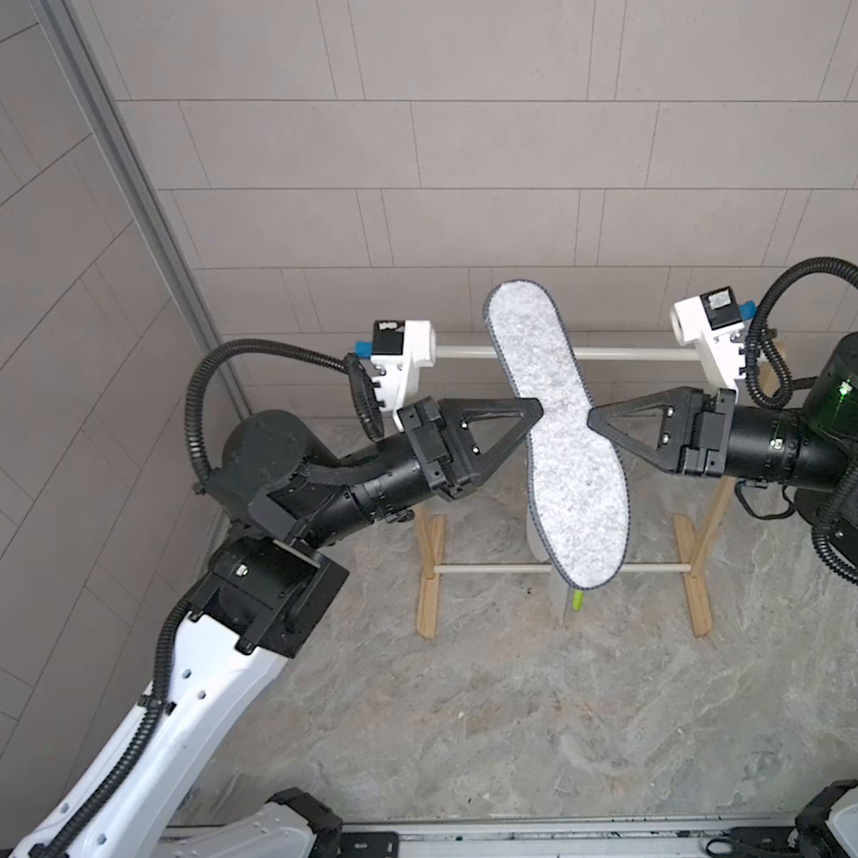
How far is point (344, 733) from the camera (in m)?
0.842
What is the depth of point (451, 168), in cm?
89.4
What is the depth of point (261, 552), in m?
0.443
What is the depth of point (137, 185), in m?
0.876
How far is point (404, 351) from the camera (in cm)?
47.4
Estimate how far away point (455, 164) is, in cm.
89.5
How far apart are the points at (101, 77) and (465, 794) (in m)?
1.030
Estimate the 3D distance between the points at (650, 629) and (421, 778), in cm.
38.7
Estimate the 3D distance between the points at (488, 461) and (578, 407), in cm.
9.0
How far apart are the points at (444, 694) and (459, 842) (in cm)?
18.6
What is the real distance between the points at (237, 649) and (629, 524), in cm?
29.7
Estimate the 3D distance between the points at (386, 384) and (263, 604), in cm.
18.6
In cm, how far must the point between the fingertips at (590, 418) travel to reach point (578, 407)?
1.6
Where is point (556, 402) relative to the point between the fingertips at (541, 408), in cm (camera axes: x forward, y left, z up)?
0.8, -1.2, 0.6
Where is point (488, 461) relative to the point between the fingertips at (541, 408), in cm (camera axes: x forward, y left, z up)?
-2.3, 4.0, -4.1
